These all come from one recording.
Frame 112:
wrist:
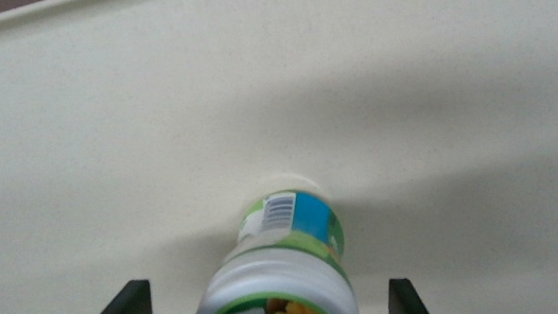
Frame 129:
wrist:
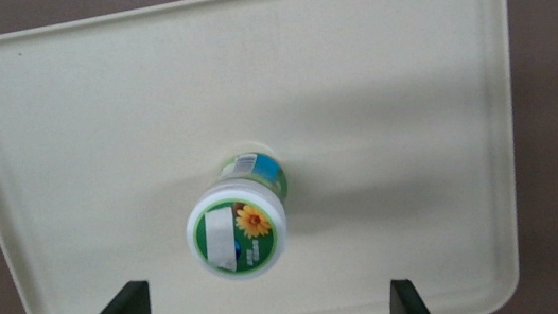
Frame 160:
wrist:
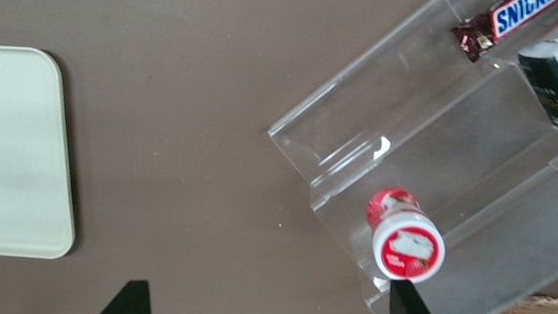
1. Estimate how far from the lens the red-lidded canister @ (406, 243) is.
Roughly 319 mm
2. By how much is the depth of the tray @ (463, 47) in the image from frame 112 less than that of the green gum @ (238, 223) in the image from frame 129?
38 mm
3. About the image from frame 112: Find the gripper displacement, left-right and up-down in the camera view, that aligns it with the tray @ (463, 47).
Right by 83 mm and up by 92 mm
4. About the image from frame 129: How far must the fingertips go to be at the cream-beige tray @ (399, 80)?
Roughly 181 mm
